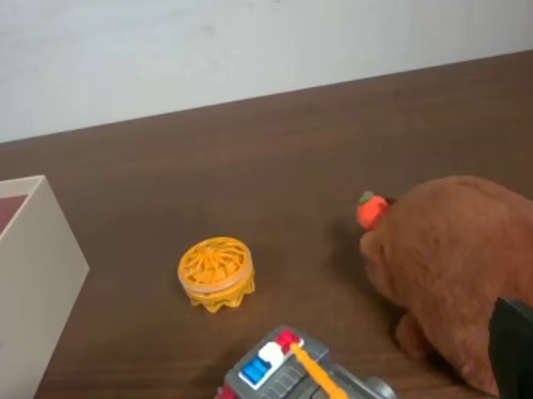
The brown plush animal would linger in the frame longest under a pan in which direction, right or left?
right
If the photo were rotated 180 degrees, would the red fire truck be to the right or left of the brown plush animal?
right
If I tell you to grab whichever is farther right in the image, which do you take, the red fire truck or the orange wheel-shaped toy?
the red fire truck
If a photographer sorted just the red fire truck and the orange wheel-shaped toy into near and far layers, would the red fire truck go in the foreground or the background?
the foreground
